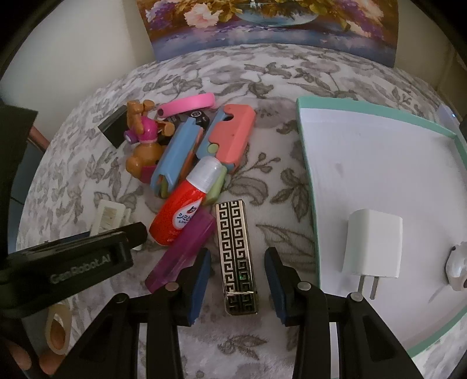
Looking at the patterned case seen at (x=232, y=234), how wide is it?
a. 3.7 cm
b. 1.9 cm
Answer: b
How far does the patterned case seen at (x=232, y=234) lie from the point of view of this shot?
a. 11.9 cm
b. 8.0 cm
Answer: a
